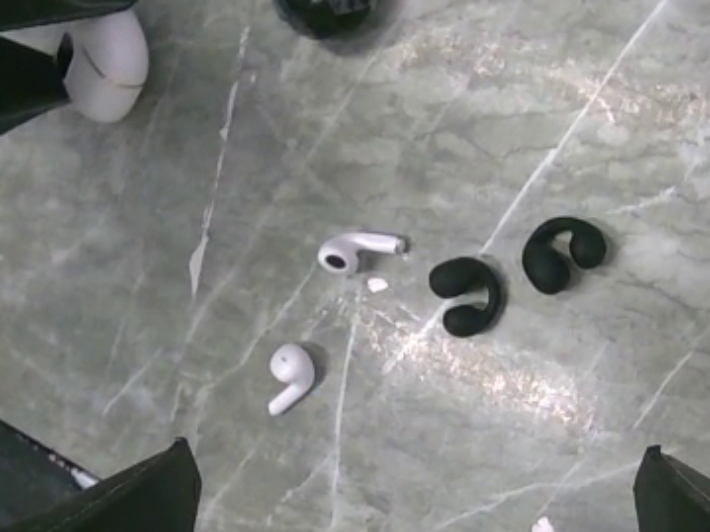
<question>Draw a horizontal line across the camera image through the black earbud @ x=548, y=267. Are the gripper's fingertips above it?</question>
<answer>No</answer>
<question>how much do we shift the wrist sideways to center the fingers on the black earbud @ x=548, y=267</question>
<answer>Right by 3.8 cm</answer>
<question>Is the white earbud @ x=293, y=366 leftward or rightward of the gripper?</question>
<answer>Left</answer>
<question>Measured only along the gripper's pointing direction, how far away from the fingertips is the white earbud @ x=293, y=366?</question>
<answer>Roughly 10.9 cm</answer>
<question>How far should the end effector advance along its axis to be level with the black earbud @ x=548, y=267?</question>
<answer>Roughly 10.3 cm</answer>
